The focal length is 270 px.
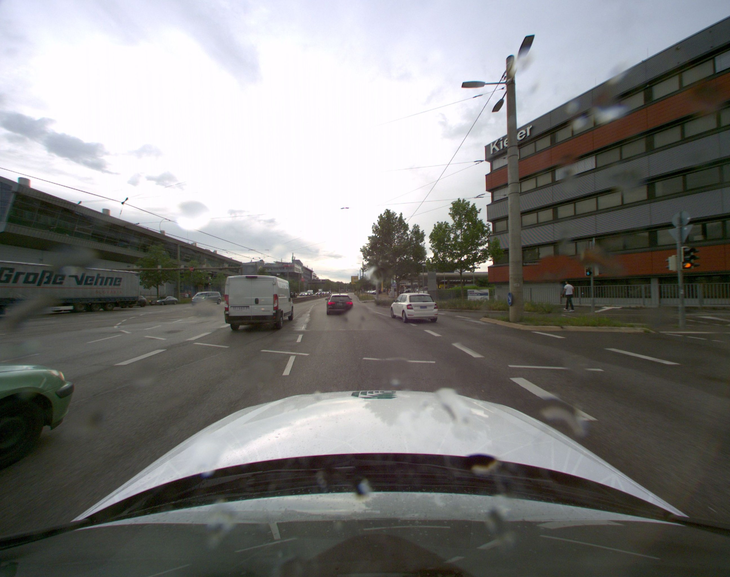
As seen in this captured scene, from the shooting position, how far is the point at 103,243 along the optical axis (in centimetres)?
5021

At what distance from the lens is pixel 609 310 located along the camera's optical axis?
1655 centimetres

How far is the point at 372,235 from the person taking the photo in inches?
1225

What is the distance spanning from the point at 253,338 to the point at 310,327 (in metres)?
2.65

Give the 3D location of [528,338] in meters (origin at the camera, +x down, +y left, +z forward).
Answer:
(1.58, -4.95, 8.55)

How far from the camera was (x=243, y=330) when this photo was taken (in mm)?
11240

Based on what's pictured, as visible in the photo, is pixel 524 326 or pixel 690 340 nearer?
pixel 690 340

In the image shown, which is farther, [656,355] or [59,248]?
[59,248]

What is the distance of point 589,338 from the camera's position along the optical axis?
8362 mm

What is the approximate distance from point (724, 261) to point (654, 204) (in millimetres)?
6034

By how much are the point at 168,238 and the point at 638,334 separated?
84.7 m

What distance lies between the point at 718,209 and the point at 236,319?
32.0 m

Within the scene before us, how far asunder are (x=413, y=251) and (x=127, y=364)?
29203mm

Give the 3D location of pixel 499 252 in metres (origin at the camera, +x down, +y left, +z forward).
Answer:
(-2.59, -9.79, 20.69)

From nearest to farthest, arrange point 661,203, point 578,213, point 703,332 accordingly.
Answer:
point 703,332 → point 661,203 → point 578,213

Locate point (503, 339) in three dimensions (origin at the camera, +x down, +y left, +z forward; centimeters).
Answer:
(160, -414, 847)

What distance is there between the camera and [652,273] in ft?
73.4

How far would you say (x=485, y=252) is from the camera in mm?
21833

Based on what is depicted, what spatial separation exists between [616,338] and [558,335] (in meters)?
1.42

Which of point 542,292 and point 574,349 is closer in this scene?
point 574,349

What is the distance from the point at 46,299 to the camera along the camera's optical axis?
22164 millimetres

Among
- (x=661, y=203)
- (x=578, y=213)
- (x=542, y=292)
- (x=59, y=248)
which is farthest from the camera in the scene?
(x=59, y=248)

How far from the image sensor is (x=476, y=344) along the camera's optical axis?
758cm
